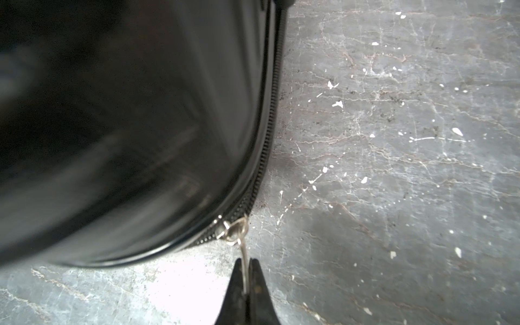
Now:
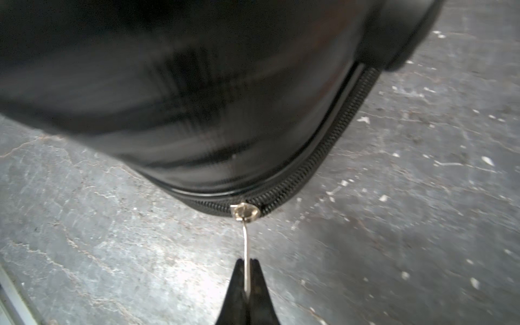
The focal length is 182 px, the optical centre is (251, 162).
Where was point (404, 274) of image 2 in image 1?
[392, 253]
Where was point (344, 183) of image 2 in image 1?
[325, 170]
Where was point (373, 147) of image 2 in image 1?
[350, 130]
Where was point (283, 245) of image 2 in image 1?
[270, 242]
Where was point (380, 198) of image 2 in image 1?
[362, 181]
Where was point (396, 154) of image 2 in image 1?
[372, 135]
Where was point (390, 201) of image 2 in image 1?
[371, 182]
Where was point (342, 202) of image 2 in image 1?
[325, 189]
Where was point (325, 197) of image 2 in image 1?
[307, 186]
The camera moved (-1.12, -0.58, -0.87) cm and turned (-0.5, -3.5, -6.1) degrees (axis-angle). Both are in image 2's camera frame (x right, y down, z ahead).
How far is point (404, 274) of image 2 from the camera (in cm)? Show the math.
Same point in image 1: (392, 253)
Lens distortion: small, but non-square pixels can throw off triangulation
Depth ≈ 15.8 cm
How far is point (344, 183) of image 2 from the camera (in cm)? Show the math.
Same point in image 1: (325, 170)
Lens distortion: small
Without the rotation = (325, 170) rotated by (0.5, 3.5, 6.1) degrees = (337, 177)
Disparity in x = 337 − 344 = -7 px, too small to triangulate
Depth ≈ 18.6 cm
